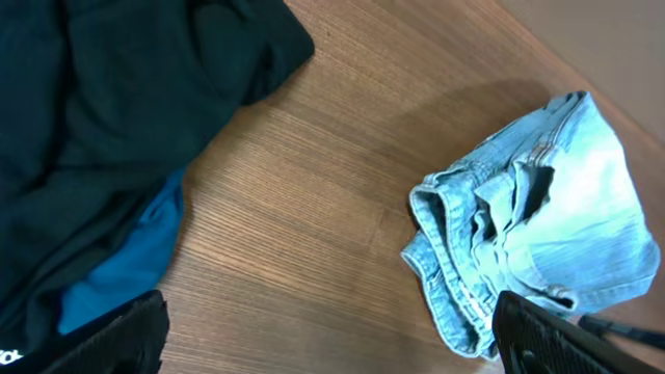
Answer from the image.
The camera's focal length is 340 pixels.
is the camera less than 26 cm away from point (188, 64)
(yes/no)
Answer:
yes
